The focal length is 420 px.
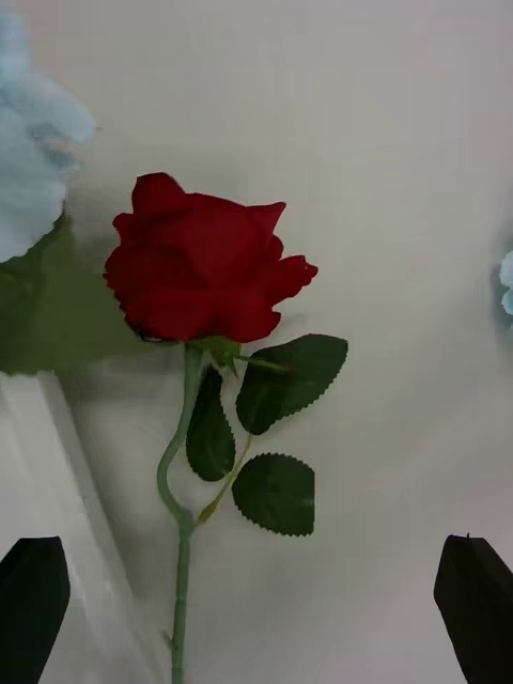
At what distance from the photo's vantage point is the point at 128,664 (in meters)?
0.19

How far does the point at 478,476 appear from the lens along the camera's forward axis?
0.30 m

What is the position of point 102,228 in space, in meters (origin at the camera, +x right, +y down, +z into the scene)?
(-0.072, -0.054, 0.197)

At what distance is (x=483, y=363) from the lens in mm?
298

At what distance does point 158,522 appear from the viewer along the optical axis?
0.682ft

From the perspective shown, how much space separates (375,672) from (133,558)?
0.18 meters

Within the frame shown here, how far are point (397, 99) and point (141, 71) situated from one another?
6.34 inches

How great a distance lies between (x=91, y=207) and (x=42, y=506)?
136mm

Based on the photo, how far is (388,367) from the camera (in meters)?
0.26

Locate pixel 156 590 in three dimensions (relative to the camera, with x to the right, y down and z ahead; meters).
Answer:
(-0.049, 0.124, 0.208)

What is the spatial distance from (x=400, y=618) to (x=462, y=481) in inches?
3.89

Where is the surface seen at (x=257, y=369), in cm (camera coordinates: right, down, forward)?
(0.1, 1.3, 20.1)

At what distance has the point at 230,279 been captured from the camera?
0.16 metres

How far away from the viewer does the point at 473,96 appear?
0.29 m

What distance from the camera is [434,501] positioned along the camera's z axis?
280 millimetres

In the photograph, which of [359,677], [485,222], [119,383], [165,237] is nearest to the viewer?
[165,237]

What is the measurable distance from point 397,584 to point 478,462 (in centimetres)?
10.2

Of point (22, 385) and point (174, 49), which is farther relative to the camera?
point (174, 49)

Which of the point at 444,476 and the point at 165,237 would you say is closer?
the point at 165,237

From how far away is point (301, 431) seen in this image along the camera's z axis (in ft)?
0.79

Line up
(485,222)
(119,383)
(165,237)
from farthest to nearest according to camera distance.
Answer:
1. (485,222)
2. (119,383)
3. (165,237)

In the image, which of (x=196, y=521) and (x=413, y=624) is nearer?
(x=196, y=521)

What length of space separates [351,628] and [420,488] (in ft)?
0.32
